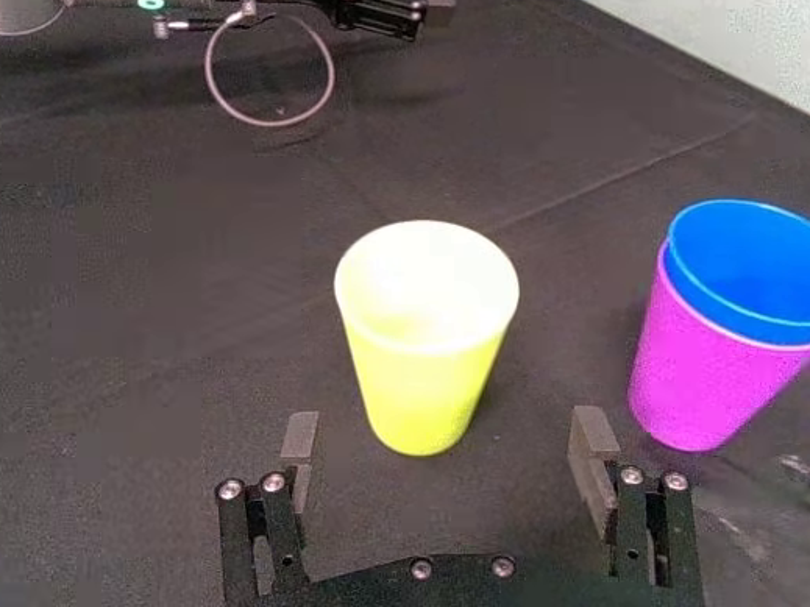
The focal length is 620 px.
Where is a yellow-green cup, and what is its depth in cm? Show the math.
Location: (425, 328)
Edges: (409, 222), (463, 432)
Span in the image = √((463 − 409)² + (432 − 222)²) = 217 px
Actual span ≈ 8.8 cm
Distance from the camera = focal length × actual span / span in the image = 620 × 8.8 / 217 = 25.1 cm
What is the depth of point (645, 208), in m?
0.38
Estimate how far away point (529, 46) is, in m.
0.55
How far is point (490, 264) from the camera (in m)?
0.23
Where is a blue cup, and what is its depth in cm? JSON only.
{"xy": [763, 267], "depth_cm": 24.4}
